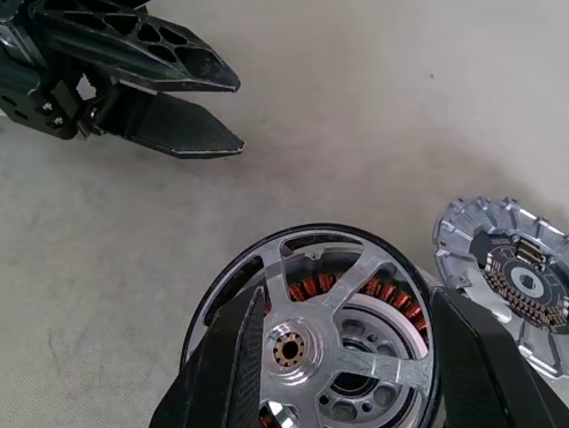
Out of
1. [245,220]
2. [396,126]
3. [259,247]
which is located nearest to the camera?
[259,247]

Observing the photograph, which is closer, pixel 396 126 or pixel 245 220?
pixel 245 220

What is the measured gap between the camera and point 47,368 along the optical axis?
162 millimetres

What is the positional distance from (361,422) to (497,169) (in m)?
0.162

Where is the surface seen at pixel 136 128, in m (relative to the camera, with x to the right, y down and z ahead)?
(-0.067, -0.038, 0.208)

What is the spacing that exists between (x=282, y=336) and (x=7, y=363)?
0.371 ft

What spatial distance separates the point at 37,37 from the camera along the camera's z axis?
0.163 metres

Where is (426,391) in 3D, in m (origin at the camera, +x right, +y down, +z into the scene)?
(0.038, 0.048, 0.118)

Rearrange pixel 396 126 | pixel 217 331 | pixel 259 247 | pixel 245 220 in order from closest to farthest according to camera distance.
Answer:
pixel 217 331 < pixel 259 247 < pixel 245 220 < pixel 396 126

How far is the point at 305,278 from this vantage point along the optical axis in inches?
5.89

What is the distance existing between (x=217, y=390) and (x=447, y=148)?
0.208 m

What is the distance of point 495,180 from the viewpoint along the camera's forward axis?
226 mm

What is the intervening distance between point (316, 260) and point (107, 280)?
0.089m

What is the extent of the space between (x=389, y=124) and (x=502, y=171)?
2.52 inches

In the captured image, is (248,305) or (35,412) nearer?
(248,305)

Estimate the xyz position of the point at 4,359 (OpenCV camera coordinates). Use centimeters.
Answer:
(-10.2, 5.3, 16.4)

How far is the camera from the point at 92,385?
0.520 ft

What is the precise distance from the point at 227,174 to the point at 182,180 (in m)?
0.021

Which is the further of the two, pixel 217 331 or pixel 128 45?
pixel 128 45

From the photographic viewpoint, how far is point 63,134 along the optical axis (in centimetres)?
19.6

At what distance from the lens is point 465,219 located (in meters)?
0.188

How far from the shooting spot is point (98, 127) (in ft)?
0.669

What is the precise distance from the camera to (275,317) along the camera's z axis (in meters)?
0.115
